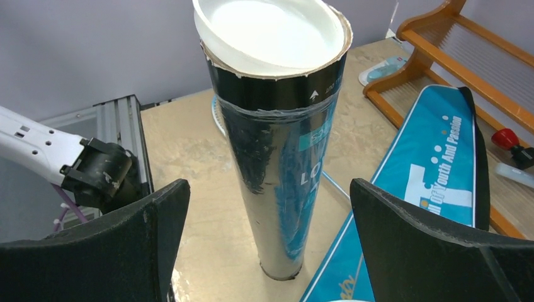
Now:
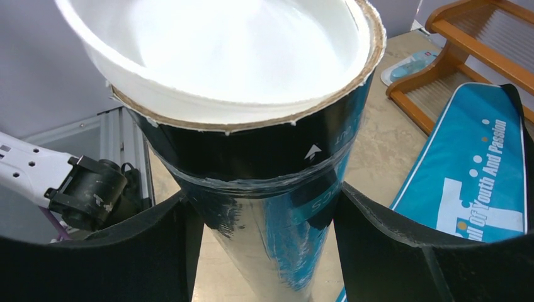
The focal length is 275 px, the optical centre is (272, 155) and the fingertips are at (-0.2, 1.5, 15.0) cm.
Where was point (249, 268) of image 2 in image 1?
[263, 202]
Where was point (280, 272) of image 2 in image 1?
[286, 202]
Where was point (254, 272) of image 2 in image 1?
[266, 206]
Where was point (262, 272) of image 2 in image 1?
[274, 204]
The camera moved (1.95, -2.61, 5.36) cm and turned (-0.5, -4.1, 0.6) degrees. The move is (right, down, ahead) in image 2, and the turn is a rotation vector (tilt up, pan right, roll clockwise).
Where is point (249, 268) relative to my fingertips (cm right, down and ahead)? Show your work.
Same point in image 1: (263, 202)
Lens distortion: small
With the camera's turn undone = (263, 202) rotated by (0.5, 4.1, -0.6) degrees = (283, 200)
Shift in y = 200 - 268 = -68 px
Pixels from centre = 200 - 155 = 45 px
Depth = (focal length * move down - pixels from centre * move ahead) / shift = (275 * (-2.61) - 45 * 5.36) / (-68) = (-717.75 - 241.2) / (-68) = -958.95 / (-68) = 14.1 cm
Right of the camera = (x - centre x) * depth / focal length = (249 - 272) * 14.1 / 275 = -1.2 cm
Down from the camera = (y - centre y) * depth / focal length = (268 - 155) * 14.1 / 275 = 5.8 cm
Offset = (right, down, depth) - fingertips = (-1.2, 5.8, 14.1) - (-0.2, 1.5, 15.0) = (-1.0, 4.3, -0.9) cm
Is that point where the fingertips would close? no
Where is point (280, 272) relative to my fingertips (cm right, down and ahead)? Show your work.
Same point in image 1: (286, 202)
Lens distortion: small
With the camera's turn undone = (286, 202) rotated by (0.5, 4.1, -0.6) degrees = (306, 200)
Shift in y = 200 - 272 = -72 px
Pixels from centre = 200 - 155 = 45 px
Depth = (focal length * move down - pixels from centre * move ahead) / shift = (275 * (-2.61) - 45 * 5.36) / (-72) = (-717.75 - 241.2) / (-72) = -958.95 / (-72) = 13.3 cm
Right of the camera = (x - centre x) * depth / focal length = (280 - 272) * 13.3 / 275 = 0.4 cm
Down from the camera = (y - centre y) * depth / focal length = (272 - 155) * 13.3 / 275 = 5.7 cm
Offset = (right, down, depth) - fingertips = (0.4, 5.7, 13.3) - (-0.2, 1.5, 15.0) = (0.6, 4.2, -1.7) cm
Is that point where the fingertips would close? maybe
